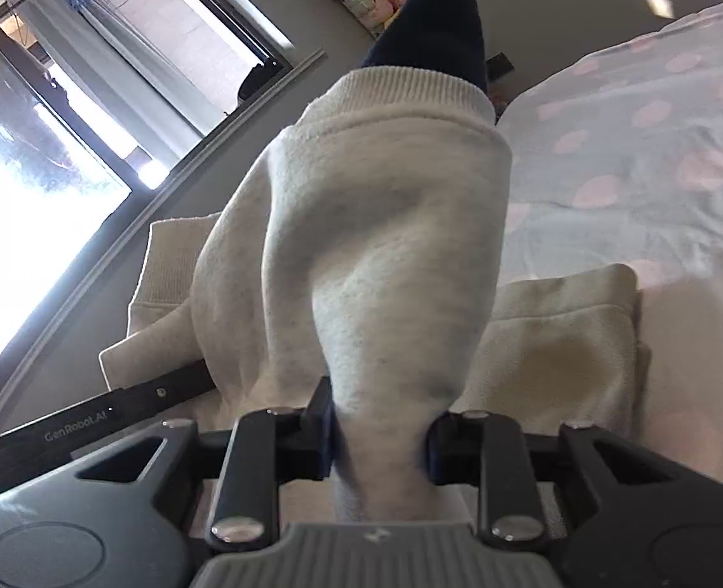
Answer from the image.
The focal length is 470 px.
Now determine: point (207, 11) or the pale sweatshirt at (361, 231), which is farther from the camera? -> point (207, 11)
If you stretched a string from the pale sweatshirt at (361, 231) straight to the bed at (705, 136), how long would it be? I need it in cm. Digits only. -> 52.9
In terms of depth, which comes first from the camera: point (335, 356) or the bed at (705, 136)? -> point (335, 356)
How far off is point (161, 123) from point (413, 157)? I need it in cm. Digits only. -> 257.9
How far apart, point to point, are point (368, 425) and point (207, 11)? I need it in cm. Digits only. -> 193.9
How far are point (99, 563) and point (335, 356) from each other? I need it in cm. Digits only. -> 8.1
